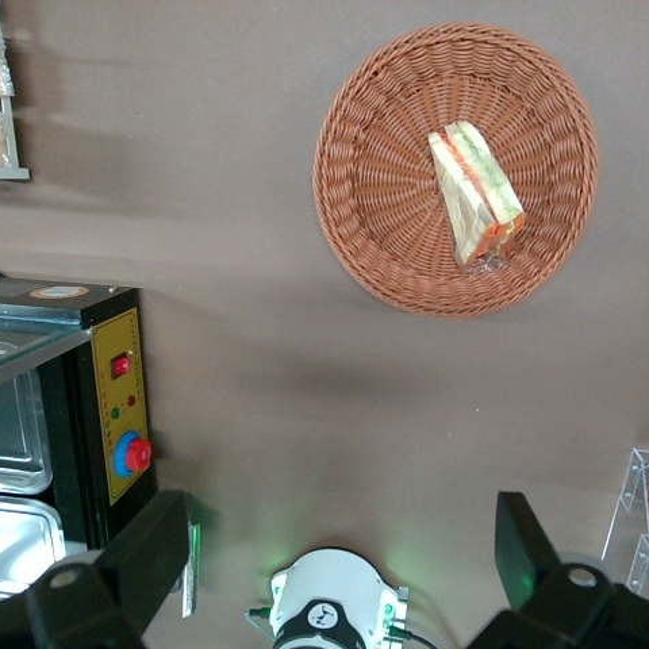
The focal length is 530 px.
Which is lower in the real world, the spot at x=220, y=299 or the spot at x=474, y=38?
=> the spot at x=220, y=299
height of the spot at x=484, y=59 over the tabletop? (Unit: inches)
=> 1.2 in
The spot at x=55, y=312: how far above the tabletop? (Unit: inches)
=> 4.7 in
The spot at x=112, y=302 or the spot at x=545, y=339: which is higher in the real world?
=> the spot at x=112, y=302
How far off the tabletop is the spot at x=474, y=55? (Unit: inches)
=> 1.2 in
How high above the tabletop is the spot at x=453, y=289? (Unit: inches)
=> 0.9 in
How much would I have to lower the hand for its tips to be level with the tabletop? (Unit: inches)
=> 18.7 in
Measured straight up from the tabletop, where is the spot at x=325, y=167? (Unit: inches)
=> 1.4 in
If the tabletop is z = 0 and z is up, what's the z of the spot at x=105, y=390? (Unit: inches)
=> 3.7 in
